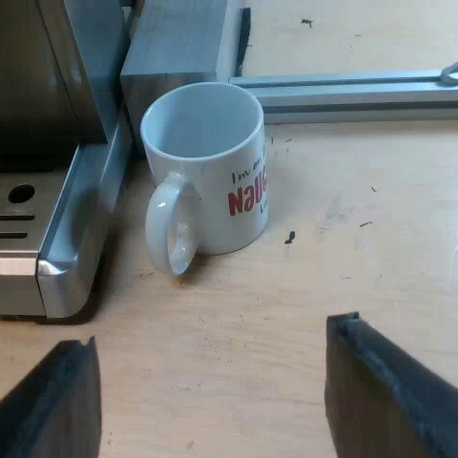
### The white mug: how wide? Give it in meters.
0.077 m

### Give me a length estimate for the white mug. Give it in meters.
0.121 m

